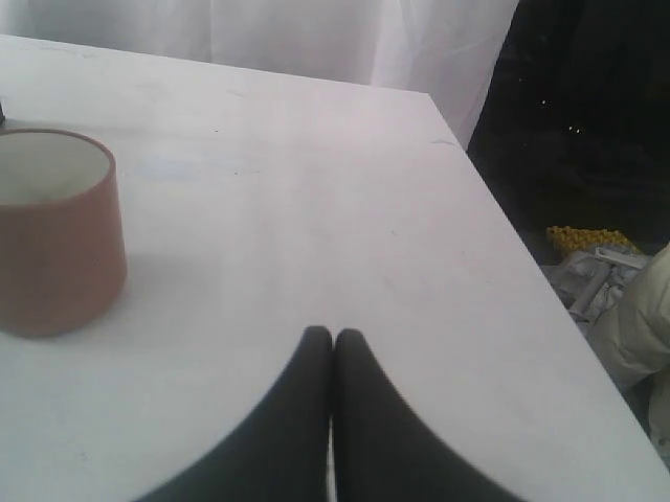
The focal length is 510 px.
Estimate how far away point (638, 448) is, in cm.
29.3
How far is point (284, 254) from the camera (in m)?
0.39
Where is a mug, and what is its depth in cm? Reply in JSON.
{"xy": [54, 233], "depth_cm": 25.7}
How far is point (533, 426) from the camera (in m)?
0.29
